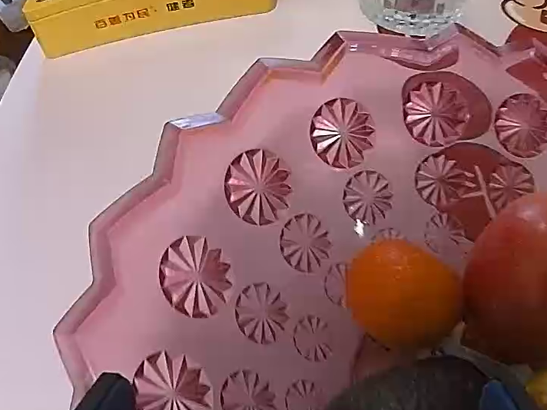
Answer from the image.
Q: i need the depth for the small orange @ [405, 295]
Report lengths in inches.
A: Roughly 6.3 inches
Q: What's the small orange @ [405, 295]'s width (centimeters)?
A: Roughly 4.3 centimeters
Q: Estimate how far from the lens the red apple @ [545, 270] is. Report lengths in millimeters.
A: Roughly 140 millimeters
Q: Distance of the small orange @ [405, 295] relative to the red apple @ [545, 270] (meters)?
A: Roughly 0.049 meters
